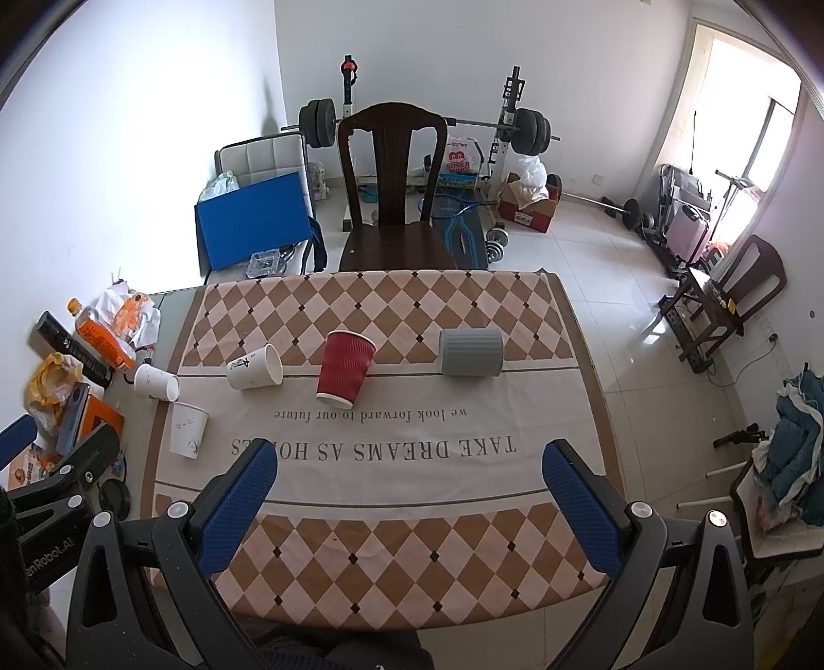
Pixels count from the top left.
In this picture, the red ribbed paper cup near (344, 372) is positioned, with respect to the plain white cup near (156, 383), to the right.
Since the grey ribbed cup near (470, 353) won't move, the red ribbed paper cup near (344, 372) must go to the right in the image to meet it.
